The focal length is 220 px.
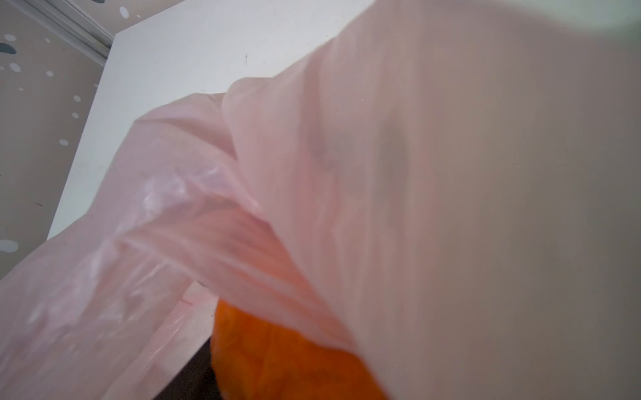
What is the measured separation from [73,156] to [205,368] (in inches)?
20.69

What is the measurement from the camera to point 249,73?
0.823 feet

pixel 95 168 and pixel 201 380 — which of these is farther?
pixel 95 168

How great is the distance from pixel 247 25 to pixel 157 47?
0.167 m

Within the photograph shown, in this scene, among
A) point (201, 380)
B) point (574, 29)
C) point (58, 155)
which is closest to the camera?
point (201, 380)

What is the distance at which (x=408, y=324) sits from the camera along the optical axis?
0.378ft

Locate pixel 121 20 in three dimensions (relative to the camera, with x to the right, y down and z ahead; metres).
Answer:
(-0.348, -0.289, 0.393)

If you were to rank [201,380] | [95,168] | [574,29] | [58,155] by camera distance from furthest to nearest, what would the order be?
[58,155] → [95,168] → [574,29] → [201,380]

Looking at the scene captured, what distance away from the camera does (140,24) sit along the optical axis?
376mm

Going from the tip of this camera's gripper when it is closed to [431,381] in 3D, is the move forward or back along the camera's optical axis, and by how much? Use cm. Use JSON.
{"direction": "back", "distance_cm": 3.3}

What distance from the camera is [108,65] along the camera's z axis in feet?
1.240

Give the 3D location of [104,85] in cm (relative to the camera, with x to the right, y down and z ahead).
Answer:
(-34.9, -16.9, 36.3)

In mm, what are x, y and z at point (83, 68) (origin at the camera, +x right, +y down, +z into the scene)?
(-430, -220, 408)

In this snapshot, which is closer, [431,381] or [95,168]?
[431,381]

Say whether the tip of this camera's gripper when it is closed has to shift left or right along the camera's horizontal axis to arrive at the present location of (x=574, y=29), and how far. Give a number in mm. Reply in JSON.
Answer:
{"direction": "right", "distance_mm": 175}

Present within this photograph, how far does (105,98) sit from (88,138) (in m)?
0.065

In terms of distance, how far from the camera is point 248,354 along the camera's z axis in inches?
2.53

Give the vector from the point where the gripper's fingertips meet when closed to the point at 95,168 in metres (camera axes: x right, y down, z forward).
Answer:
(-0.310, -0.087, 0.216)

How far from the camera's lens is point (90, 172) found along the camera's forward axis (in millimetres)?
311

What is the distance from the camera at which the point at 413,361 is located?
0.067 meters

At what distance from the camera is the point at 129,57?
35.9 centimetres

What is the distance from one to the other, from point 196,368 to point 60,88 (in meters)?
0.558

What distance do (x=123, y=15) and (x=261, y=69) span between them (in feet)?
1.141

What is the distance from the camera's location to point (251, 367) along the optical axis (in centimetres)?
6.3

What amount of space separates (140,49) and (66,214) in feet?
0.829

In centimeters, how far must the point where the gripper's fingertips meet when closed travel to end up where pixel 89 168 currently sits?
40.2

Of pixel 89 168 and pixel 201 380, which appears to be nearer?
pixel 201 380
